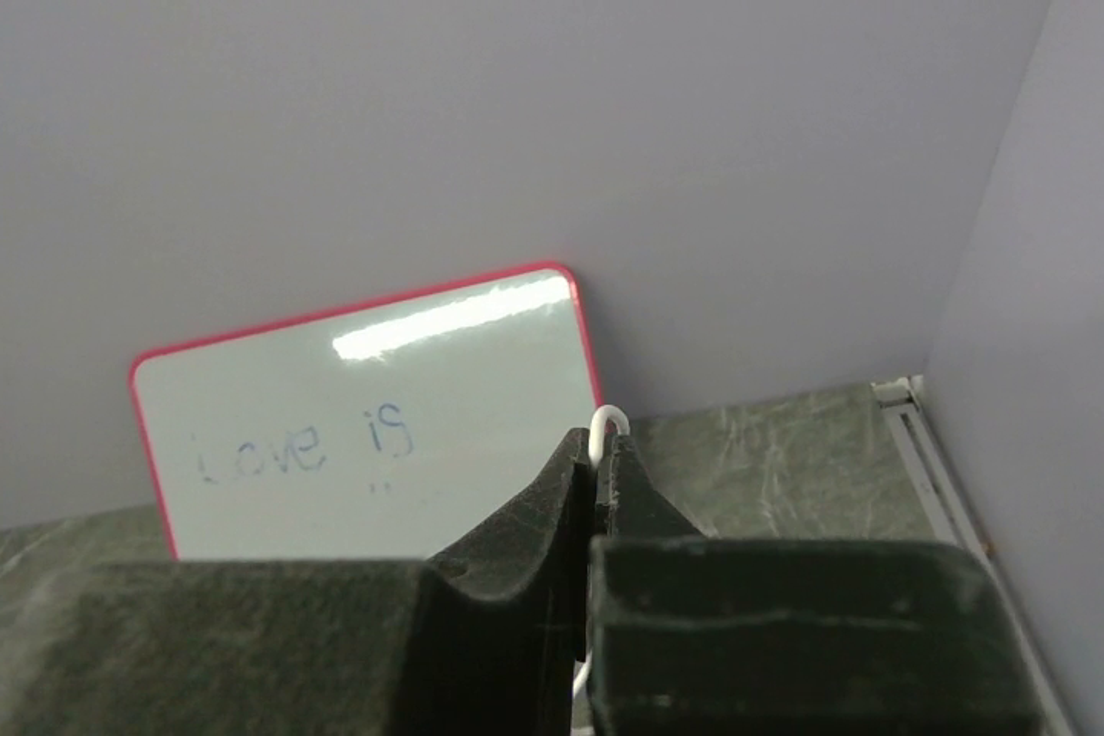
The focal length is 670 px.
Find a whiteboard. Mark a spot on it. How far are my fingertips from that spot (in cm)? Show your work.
Where the fingertips would meet: at (602, 448), depth ≈ 14.9 cm
Whiteboard: at (351, 425), depth ≈ 58.5 cm
Ahead = object depth - fingertip depth = 58.5 - 14.9 = 43.6 cm
Right of the fingertips ≈ -23.8 cm
Down from the fingertips ≈ 3.5 cm
Total distance = √(ahead² + right² + down²) = √(43.6² + (-23.8)² + 3.5²) = 49.8 cm
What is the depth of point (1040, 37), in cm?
44.8
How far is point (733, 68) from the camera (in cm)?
45.0
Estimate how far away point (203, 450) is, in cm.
59.5
